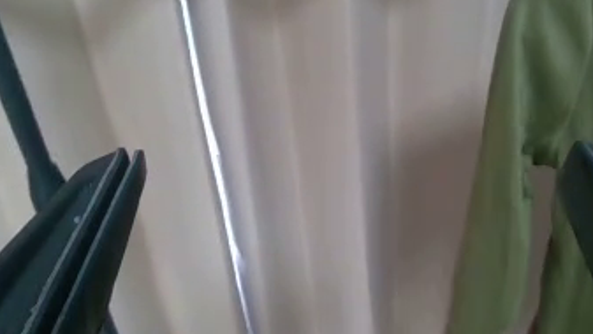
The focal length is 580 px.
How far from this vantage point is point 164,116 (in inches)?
28.30

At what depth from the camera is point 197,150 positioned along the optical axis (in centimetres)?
73.5

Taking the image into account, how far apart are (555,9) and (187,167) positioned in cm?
49.9

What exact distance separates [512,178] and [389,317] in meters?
0.673

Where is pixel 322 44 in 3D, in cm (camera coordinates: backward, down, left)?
(-72.7, -15.3, -3.4)

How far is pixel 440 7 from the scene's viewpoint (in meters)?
0.748

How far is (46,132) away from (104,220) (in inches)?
23.98

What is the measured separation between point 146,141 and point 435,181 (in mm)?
438

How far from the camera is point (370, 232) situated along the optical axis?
0.880 metres

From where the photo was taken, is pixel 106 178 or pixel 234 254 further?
pixel 234 254

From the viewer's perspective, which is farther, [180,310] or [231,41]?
[180,310]

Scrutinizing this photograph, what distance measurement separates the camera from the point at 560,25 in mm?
386

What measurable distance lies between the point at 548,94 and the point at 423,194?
50.4 centimetres

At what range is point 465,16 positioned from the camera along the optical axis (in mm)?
761

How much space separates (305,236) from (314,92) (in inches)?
10.40

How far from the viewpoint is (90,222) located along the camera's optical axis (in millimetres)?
127

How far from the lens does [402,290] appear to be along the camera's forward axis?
3.354ft

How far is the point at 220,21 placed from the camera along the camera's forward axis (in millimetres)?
643

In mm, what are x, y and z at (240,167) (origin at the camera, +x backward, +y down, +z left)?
(-756, 1, 72)

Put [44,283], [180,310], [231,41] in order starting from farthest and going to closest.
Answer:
[180,310], [231,41], [44,283]

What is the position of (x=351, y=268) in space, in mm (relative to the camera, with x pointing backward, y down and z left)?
(-931, 164, -90)

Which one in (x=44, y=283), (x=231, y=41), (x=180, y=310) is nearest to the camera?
(x=44, y=283)
